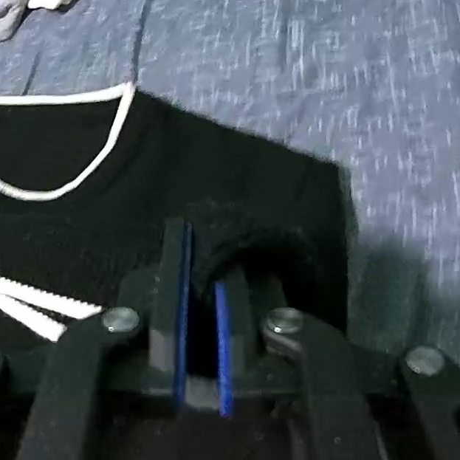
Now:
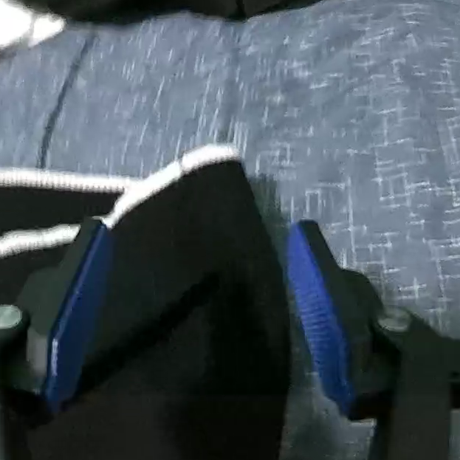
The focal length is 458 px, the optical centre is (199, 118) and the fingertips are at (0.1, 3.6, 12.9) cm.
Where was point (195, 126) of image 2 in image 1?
[259, 27]
